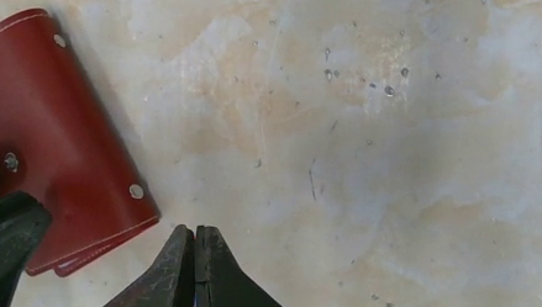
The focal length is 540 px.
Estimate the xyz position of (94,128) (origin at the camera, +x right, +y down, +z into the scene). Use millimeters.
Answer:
(-75, -10, 219)

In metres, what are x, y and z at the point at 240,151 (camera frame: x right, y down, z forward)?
(-0.012, -0.001, 0.205)

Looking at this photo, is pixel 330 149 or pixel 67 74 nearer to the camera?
pixel 330 149

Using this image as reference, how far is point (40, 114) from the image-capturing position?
0.718 feet

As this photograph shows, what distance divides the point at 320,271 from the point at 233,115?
67mm

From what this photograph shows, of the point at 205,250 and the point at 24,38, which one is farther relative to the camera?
the point at 24,38

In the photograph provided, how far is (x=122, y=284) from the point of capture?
0.244m

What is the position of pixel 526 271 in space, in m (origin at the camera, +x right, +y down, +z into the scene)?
(0.079, 0.037, 0.175)

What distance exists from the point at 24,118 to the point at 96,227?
0.057 m

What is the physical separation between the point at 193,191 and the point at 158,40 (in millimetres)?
63

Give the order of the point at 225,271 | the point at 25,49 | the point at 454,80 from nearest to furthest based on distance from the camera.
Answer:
1. the point at 225,271
2. the point at 454,80
3. the point at 25,49

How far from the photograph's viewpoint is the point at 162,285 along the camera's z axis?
0.095 metres

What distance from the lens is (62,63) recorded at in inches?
8.63

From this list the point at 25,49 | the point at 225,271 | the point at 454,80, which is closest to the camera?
the point at 225,271

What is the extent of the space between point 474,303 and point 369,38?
3.70 inches

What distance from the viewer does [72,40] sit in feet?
0.741

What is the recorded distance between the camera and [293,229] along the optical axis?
20.3 cm

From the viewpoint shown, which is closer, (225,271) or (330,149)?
(225,271)

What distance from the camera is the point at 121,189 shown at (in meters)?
0.219

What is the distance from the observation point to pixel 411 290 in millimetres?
191

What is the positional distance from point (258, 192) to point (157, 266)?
0.336ft

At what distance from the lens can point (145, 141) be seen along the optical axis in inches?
8.73

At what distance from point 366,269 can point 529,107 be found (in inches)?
2.96
